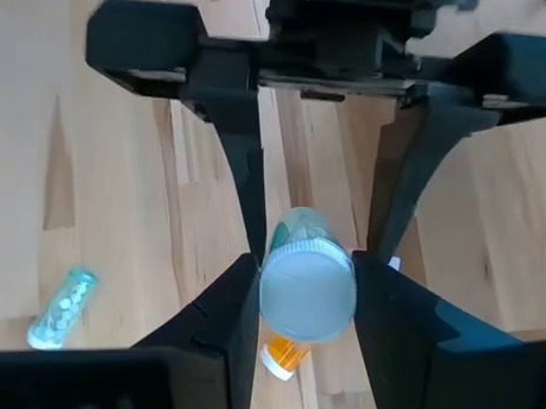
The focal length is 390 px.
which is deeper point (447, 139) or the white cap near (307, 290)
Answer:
Point (447, 139), by depth.
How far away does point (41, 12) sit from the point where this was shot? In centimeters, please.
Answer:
The camera is 34.6 centimeters from point (41, 12).
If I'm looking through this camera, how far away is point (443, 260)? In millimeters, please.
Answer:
It's about 267 millimeters away.
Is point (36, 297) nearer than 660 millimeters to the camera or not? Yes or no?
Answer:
Yes.
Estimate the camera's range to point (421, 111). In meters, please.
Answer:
Close to 0.157 meters.
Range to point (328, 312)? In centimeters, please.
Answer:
I'd say 9.6 centimeters.
